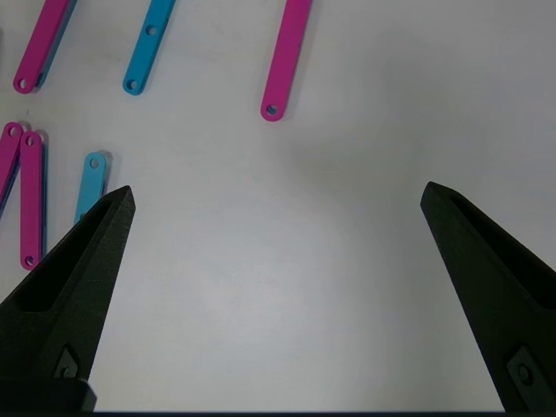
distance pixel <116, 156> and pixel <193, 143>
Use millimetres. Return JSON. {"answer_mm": 74}
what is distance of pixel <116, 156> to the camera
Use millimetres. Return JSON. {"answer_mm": 334}
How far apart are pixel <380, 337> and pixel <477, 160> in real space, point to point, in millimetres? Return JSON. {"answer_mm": 161}
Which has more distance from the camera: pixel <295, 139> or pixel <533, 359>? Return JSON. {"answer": "pixel <295, 139>"}
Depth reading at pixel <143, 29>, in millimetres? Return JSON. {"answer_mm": 325}
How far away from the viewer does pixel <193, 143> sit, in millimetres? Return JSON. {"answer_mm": 328}
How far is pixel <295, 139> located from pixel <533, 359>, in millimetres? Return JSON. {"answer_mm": 260}
